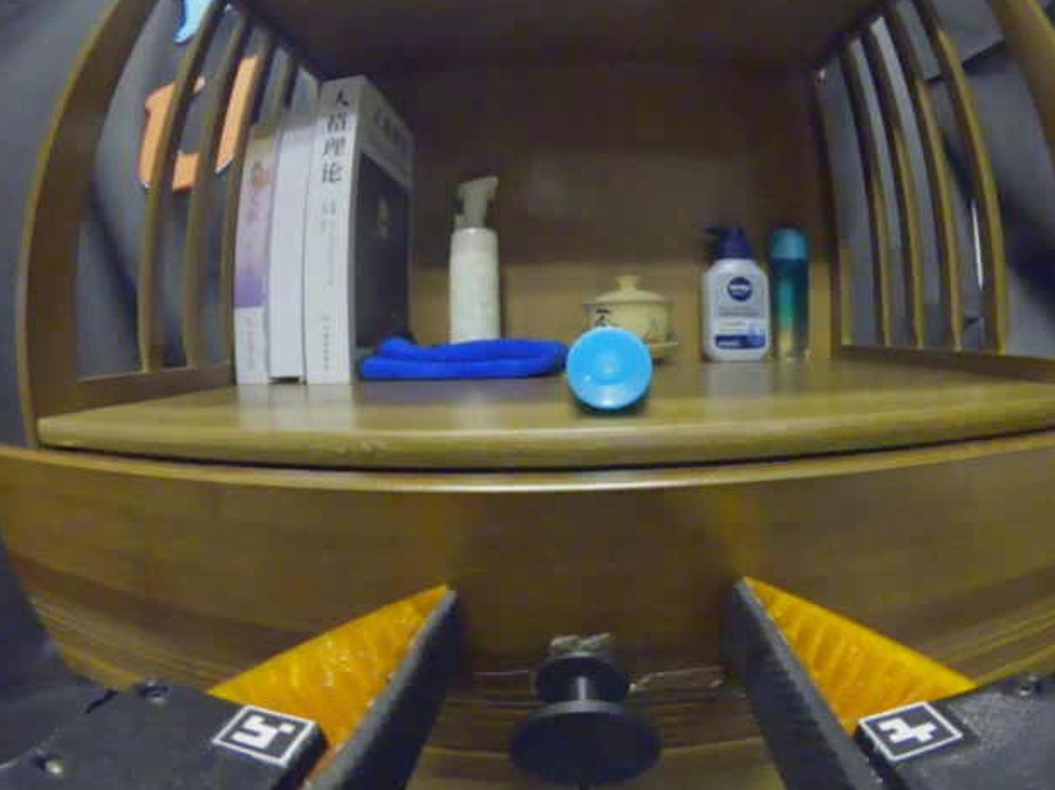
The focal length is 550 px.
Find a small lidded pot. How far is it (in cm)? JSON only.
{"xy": [629, 311], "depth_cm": 43.3}
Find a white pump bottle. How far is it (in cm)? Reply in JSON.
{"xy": [734, 301], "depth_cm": 47.4}
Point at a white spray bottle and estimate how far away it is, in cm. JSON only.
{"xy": [475, 270], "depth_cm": 45.5}
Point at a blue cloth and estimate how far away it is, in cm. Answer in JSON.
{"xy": [463, 357], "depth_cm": 37.7}
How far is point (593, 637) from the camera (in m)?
0.15
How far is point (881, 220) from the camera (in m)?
0.39
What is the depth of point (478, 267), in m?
0.46
